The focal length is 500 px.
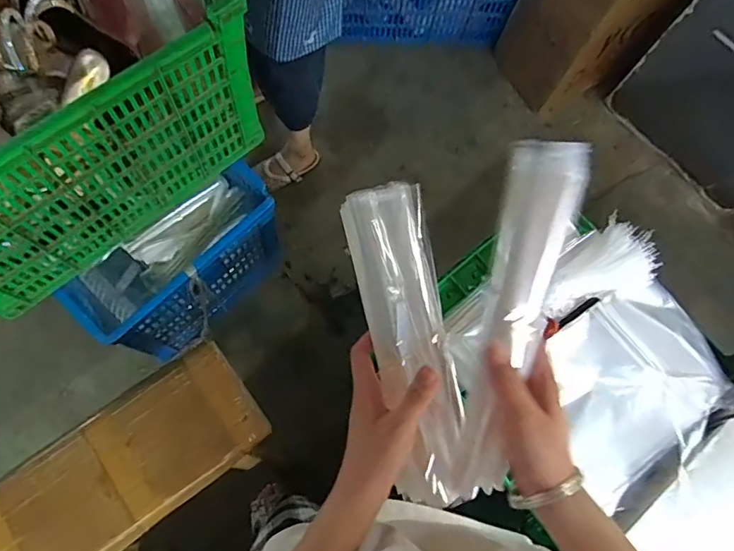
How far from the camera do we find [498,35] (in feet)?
5.43

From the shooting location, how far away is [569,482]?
1.225ft

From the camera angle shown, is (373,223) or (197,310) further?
(197,310)

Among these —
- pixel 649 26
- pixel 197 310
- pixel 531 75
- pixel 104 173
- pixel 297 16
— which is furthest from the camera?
pixel 531 75

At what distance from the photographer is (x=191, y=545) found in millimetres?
1211

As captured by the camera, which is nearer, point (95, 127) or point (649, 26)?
point (95, 127)

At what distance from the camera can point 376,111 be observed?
5.088 ft

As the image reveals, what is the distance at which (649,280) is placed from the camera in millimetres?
752

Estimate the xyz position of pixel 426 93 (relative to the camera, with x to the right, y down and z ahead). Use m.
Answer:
(0.186, -0.581, 1.649)

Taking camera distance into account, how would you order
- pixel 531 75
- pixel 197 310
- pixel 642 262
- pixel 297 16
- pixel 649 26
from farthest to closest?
pixel 531 75 → pixel 649 26 → pixel 197 310 → pixel 297 16 → pixel 642 262

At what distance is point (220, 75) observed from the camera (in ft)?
2.83

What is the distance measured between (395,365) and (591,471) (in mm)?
398

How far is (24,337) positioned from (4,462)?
0.32 meters

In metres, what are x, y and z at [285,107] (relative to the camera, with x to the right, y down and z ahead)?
(-0.216, -0.437, 1.321)

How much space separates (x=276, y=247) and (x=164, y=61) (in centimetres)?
70.3

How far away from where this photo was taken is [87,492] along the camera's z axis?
0.79 m

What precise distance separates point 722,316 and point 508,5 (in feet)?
3.76

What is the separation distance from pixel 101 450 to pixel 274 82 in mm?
908

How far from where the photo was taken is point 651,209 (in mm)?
1610

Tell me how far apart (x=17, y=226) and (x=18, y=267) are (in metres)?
0.11

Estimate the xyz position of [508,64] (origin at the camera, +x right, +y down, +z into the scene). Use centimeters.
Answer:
(45.7, -68.5, 169.7)

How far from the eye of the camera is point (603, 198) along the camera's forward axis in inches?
66.01
